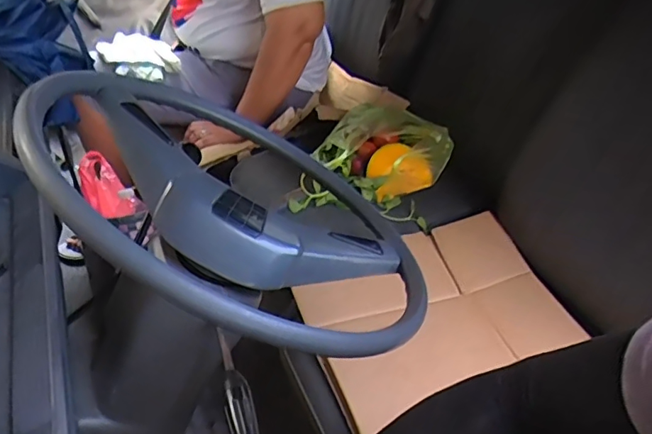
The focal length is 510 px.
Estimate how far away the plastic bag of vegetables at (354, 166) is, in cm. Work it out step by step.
Endpoints: (287, 208), (453, 142)
True size ~ 32.9 cm
Apparent size = sqrt((453 - 287)**2 + (208 - 142)**2) = 179 px
Distance = focal length * true size / apparent size = 510 * 32.9 / 179 = 93.7 cm
